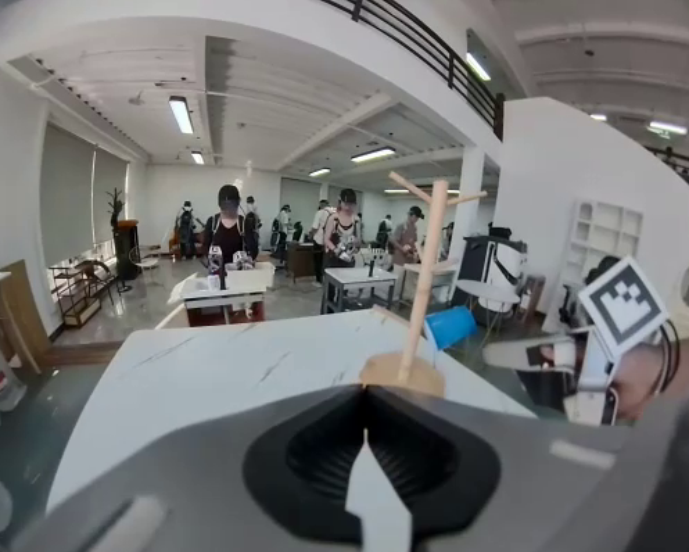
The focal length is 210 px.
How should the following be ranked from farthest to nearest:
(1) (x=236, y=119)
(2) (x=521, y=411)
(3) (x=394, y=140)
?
(3) (x=394, y=140) → (1) (x=236, y=119) → (2) (x=521, y=411)

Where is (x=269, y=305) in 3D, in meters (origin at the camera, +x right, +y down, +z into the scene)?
(-1.131, 0.445, 3.063)

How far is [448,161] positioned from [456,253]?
8.008 ft

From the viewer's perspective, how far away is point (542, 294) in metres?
2.462

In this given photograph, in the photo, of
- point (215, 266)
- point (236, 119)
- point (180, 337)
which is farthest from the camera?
point (236, 119)

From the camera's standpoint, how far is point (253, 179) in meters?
5.194

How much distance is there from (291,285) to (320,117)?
2983mm

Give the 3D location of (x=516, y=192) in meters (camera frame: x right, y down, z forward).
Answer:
(2.854, -1.447, 2.728)

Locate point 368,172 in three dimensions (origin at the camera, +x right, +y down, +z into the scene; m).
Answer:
(0.611, -2.827, 5.353)

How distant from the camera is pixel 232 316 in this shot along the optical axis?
173.2cm

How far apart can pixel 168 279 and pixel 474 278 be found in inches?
211.71

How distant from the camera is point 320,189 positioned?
5559mm

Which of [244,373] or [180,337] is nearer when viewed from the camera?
[244,373]

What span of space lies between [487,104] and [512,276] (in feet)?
10.316

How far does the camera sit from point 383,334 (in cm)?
51.9

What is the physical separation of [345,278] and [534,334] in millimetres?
2592

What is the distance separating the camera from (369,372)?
36.1 centimetres

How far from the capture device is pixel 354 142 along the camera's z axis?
12.467 feet

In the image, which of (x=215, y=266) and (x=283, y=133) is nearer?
(x=215, y=266)

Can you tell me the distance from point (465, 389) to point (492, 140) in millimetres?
3954

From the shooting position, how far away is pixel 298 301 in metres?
3.288

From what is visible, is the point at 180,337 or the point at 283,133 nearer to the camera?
the point at 180,337

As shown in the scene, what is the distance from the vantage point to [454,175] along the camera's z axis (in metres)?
4.645
